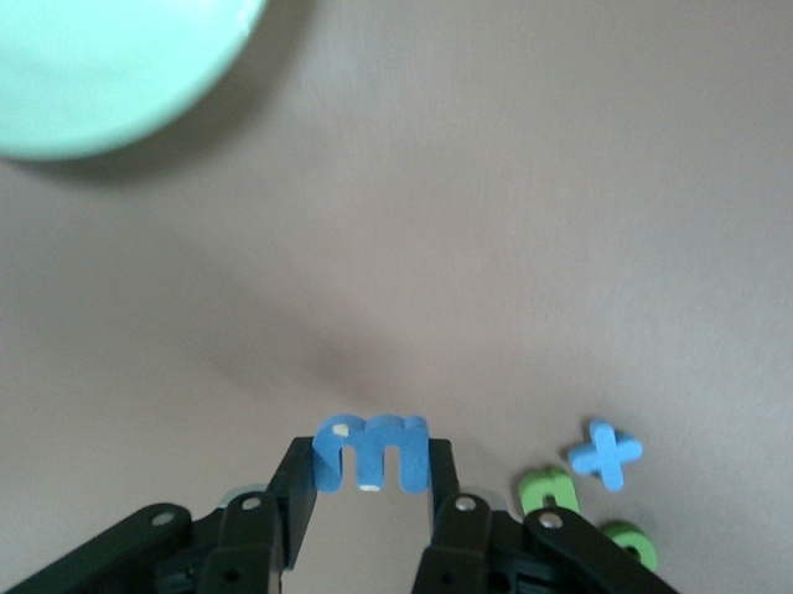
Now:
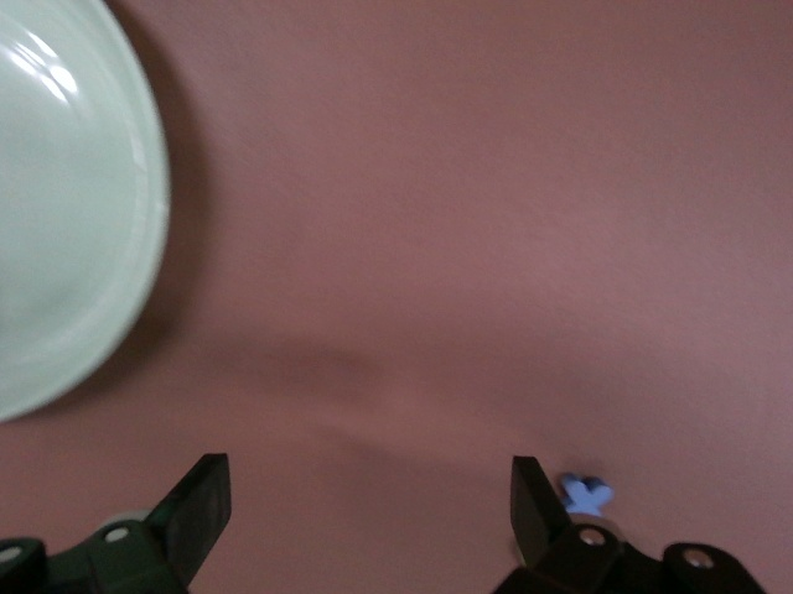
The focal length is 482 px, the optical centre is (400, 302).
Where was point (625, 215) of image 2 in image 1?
[750, 141]
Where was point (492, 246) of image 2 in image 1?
[591, 134]
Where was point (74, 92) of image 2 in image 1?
out of view
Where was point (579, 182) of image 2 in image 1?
[709, 88]
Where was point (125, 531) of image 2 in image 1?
on the gripper
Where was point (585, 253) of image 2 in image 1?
[692, 171]
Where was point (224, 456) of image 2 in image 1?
on the gripper
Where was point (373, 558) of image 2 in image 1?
hidden
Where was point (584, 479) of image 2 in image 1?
[614, 430]
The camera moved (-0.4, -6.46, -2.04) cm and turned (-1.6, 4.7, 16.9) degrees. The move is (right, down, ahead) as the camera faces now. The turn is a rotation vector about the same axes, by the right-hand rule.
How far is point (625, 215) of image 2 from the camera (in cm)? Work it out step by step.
Match in image 1: (750, 141)
Lens distortion: small
With the camera's turn undone = (750, 141) rotated by (1.6, -4.7, -16.9) degrees = (637, 48)
Shift in y = 48 - 215 = -167 px
Pixels from centre = 48 - 302 = -254 px
Depth = (focal length · move down - pixels from centre · move ahead) / shift = (482 · (-6.46) - (-254) · (-2.04)) / (-167) = (-3113.72 - 518.16) / (-167) = -3631.88 / (-167) = 21.7 cm
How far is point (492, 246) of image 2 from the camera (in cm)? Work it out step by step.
Match in image 1: (591, 134)
Lens distortion: small
With the camera's turn undone = (591, 134) rotated by (1.6, -4.7, -16.9) degrees = (491, 81)
Shift in y = 81 - 246 = -165 px
Pixels from centre = 81 - 302 = -221 px
Depth = (focal length · move down - pixels from centre · move ahead) / shift = (482 · (-6.46) - (-221) · (-2.04)) / (-165) = (-3113.72 - 450.84) / (-165) = -3564.56 / (-165) = 21.6 cm
